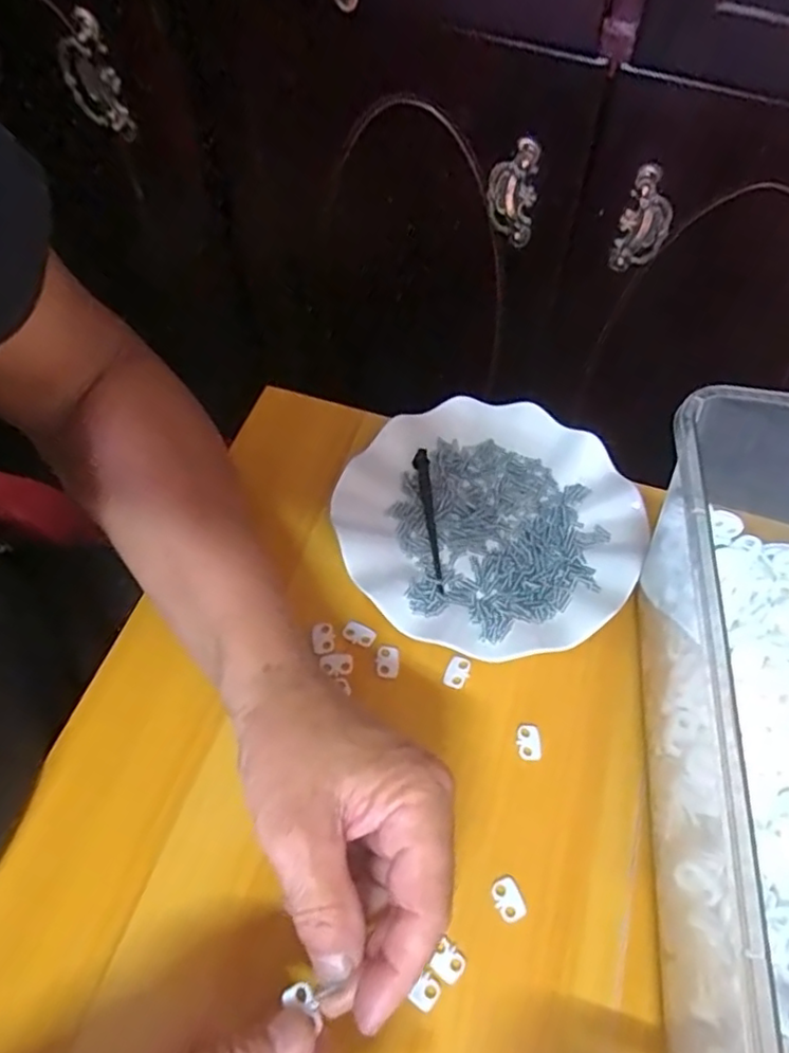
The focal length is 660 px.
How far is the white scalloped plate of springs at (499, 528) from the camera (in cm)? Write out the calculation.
Edge pixels: (333, 528), (650, 528)
Real size ≈ 20.0 cm
Size in the image = 650 − 333 = 317 px
Distance from the camera = focal length × real size ÷ size in the image = 660 × 20.0 ÷ 317 = 41.6 cm
